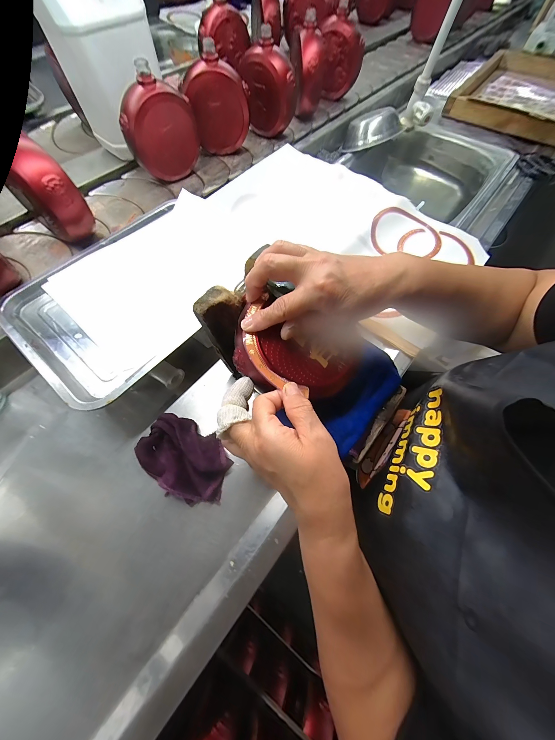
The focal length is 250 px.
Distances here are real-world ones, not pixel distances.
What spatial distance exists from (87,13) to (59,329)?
0.504m

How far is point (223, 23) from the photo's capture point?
62.5cm

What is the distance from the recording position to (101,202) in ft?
1.625

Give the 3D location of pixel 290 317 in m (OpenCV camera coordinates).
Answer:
(0.012, -0.048, 0.224)

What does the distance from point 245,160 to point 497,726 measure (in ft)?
2.665

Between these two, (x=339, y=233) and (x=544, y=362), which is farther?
(x=339, y=233)

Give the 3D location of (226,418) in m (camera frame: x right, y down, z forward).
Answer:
(-0.045, 0.042, 0.216)

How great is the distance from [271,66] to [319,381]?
710mm

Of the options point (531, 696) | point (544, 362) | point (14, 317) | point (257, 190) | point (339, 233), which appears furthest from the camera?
point (339, 233)

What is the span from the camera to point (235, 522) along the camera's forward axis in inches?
11.37

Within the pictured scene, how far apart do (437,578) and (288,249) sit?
277 millimetres

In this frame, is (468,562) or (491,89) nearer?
(468,562)

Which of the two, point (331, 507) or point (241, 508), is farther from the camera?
point (241, 508)

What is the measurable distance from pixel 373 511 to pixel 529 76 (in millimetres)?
1508

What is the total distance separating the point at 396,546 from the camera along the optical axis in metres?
0.202

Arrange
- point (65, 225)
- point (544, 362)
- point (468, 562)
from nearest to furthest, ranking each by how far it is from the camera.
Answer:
point (468, 562), point (544, 362), point (65, 225)

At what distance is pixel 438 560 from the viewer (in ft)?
0.559

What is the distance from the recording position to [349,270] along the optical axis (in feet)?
0.710

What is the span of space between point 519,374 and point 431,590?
179mm

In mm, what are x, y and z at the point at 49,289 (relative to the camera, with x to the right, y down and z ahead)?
(-341, -121, 368)

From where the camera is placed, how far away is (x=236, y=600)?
0.249 metres

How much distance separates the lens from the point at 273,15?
2.425ft

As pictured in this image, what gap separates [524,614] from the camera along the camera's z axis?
0.127 m
